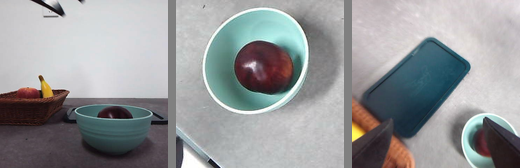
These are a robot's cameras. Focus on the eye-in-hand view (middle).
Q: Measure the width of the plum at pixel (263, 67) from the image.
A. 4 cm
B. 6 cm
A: B.
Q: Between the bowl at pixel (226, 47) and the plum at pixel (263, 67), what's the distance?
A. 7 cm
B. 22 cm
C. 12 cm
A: A.
